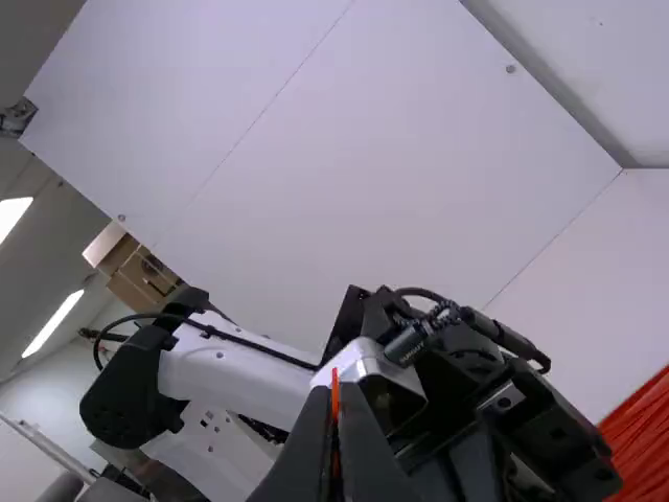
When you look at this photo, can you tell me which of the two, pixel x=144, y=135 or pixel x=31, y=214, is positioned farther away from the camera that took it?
pixel x=31, y=214
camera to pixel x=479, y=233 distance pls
around 82.6 cm
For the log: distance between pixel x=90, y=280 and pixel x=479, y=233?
around 443.9 cm
